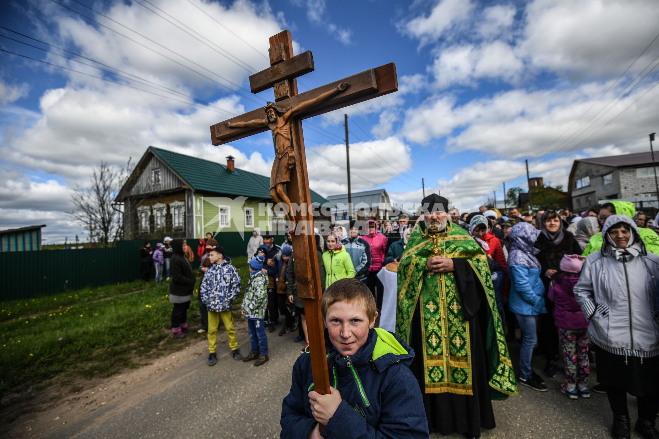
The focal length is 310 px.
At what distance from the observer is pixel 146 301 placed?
333 inches

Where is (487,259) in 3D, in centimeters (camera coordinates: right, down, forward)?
(204, 51, 393)

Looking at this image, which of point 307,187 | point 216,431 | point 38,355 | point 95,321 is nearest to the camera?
point 307,187

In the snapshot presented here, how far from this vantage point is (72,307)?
28.5 ft

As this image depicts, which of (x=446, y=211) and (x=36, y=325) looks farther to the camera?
(x=36, y=325)

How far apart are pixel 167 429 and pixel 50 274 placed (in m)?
11.1

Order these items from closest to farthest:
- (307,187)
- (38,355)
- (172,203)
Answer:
1. (307,187)
2. (38,355)
3. (172,203)

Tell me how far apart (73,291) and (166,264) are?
10.0 feet

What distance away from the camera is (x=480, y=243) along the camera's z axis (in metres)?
4.64

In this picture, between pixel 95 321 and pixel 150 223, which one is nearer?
pixel 95 321

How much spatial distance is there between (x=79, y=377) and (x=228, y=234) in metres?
14.4

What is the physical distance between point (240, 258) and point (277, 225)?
4.37m

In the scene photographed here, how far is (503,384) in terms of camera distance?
287 cm

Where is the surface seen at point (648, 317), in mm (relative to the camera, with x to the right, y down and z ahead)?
(2733, 841, 2617)

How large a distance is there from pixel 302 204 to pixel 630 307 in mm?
3079

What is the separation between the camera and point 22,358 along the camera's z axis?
16.0 feet

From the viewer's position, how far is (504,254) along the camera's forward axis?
4.93 metres

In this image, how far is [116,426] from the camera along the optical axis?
339 centimetres

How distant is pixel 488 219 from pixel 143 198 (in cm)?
1933

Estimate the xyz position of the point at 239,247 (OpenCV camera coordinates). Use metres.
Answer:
(-5.75, 1.80, 19.44)

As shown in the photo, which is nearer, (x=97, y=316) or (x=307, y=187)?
(x=307, y=187)

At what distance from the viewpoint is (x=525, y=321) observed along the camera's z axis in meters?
3.72

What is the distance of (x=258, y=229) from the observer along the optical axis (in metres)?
9.05
